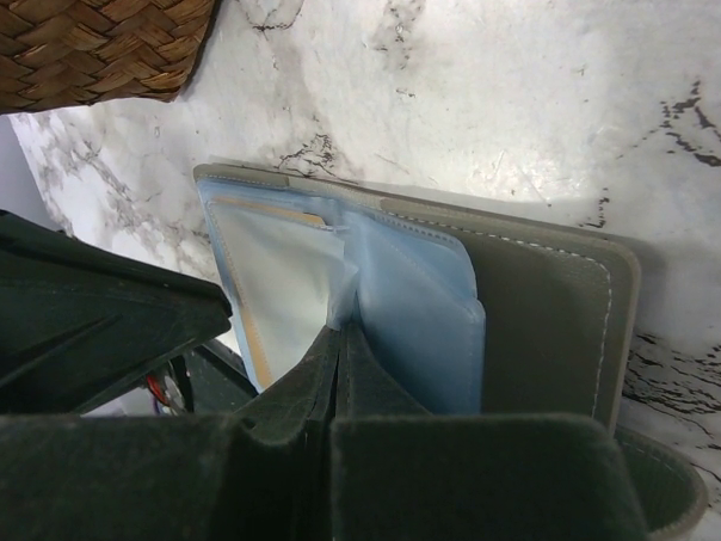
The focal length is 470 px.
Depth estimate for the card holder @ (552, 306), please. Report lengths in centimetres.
9.3 cm, roughly.
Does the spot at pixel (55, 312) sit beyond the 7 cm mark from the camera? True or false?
true
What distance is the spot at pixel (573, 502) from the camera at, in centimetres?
About 2.9 cm.
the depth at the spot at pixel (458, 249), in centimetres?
Roughly 10.2 cm.
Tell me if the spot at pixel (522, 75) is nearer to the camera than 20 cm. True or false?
true
